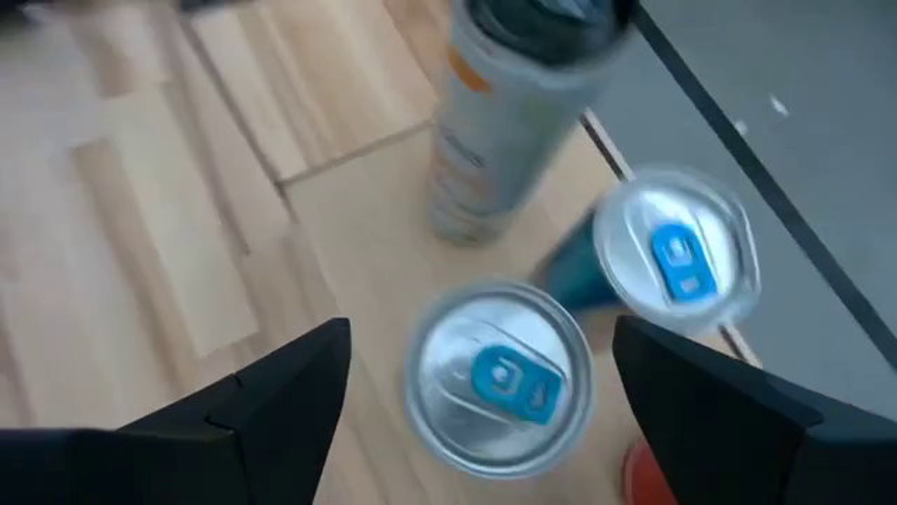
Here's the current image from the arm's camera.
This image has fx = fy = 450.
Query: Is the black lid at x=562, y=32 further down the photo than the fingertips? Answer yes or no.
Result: no
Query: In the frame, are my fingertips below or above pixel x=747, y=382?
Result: above
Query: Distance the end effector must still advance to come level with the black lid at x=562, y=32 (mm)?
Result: about 49 millimetres
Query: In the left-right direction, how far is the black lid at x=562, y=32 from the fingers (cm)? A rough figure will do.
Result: 2 centimetres to the right
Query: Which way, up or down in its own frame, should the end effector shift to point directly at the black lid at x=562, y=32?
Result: up
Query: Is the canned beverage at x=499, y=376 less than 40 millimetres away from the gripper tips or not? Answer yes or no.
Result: yes
